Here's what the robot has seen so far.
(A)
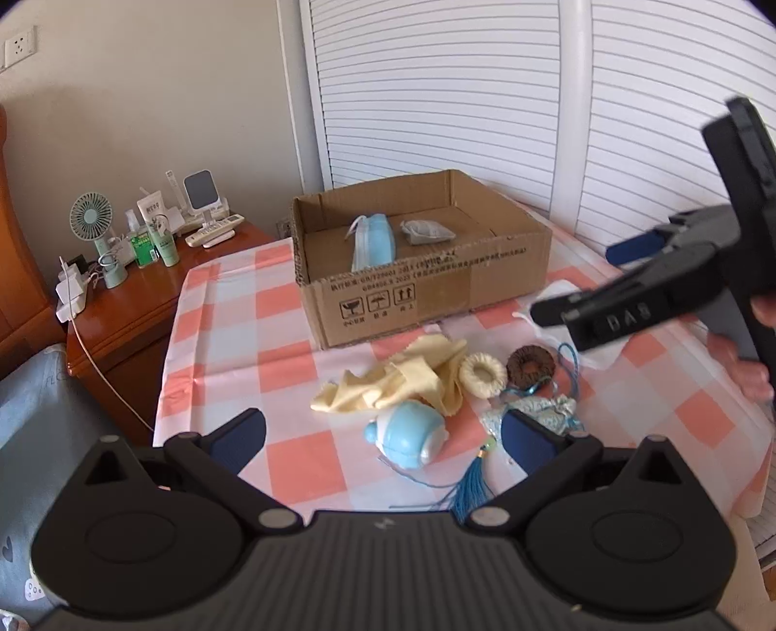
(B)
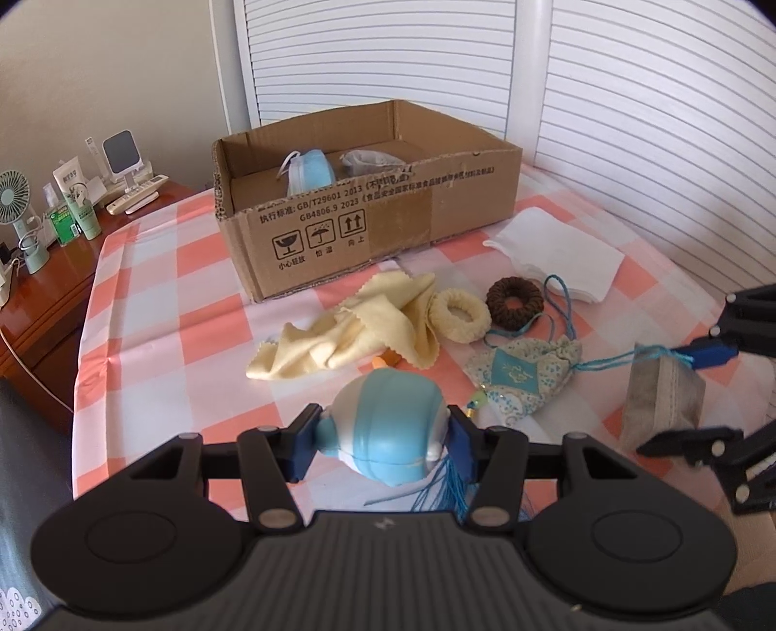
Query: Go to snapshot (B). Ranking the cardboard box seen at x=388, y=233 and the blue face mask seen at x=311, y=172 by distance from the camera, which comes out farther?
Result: the blue face mask
